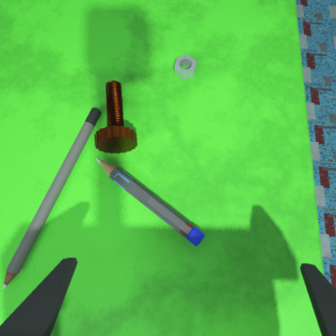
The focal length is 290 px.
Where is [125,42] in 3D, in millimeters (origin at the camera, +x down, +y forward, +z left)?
(-107, 249, 36)

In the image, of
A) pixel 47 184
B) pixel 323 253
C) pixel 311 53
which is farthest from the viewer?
pixel 311 53

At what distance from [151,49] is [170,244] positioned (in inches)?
6.36

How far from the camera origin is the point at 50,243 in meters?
0.198

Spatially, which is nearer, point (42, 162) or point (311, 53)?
point (42, 162)

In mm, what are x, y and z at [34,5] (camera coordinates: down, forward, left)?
(-145, 268, 120)

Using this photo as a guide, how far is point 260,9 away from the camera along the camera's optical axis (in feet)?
0.834

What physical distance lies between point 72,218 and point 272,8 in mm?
244

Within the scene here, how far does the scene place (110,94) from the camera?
210mm

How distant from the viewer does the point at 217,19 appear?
0.253m

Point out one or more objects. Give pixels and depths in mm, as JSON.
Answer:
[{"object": "nut", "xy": [185, 62], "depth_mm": 235}, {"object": "bolt", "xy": [115, 134], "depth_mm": 190}, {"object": "pencil", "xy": [153, 203], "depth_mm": 193}, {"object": "pen", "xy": [51, 197], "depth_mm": 200}]

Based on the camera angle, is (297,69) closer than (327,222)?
Yes

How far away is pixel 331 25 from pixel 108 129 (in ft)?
4.734

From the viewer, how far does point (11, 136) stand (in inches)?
8.89

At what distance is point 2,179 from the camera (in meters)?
0.215

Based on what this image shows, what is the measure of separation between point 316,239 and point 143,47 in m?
0.201

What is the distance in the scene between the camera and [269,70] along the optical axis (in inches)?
9.16

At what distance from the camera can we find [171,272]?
187mm
